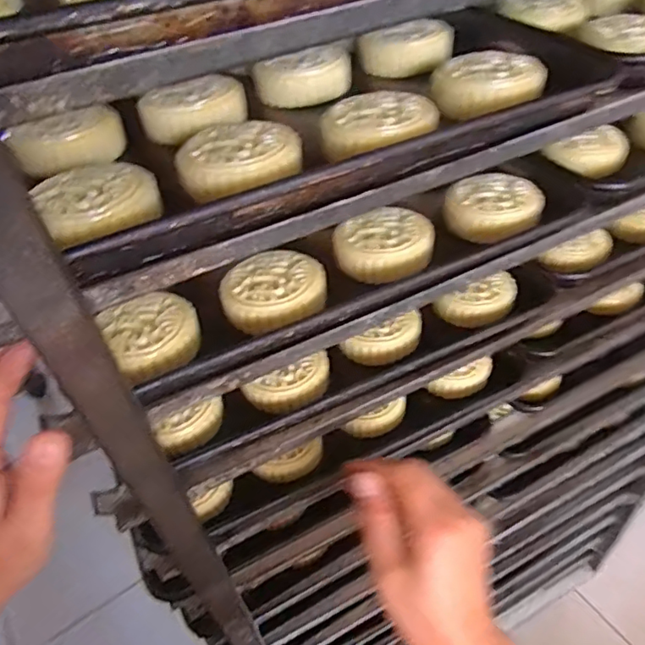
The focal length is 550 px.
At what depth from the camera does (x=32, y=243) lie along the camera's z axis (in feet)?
0.69

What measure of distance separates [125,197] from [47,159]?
0.10 metres

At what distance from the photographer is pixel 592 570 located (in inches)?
48.18

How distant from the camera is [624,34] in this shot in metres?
0.40

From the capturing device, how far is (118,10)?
0.20 meters

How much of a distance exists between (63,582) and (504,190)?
58.49 inches

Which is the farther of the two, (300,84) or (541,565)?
(541,565)

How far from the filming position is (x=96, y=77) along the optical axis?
20.4cm

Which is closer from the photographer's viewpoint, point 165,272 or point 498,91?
point 165,272

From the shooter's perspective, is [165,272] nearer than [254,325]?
Yes

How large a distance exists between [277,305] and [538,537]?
2.609 ft

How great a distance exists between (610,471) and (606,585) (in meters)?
0.70

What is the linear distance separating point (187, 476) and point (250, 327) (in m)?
0.12

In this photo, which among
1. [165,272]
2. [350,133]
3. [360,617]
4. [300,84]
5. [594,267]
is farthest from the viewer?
[360,617]

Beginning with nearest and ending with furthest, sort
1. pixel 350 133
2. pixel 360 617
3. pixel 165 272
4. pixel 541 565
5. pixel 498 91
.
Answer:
pixel 165 272 → pixel 350 133 → pixel 498 91 → pixel 360 617 → pixel 541 565

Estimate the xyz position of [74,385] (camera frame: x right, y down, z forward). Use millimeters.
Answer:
(-115, 29, 254)

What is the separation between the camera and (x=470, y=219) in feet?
1.39

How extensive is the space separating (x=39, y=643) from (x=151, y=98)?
149.9 cm

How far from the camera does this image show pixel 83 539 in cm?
142.3

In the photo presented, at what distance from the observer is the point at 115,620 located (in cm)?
141.6

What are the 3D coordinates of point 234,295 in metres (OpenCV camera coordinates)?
(-0.060, -0.018, 0.373)

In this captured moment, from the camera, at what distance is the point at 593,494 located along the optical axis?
0.93 meters

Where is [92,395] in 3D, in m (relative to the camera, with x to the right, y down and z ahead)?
(-0.110, 0.035, 0.261)
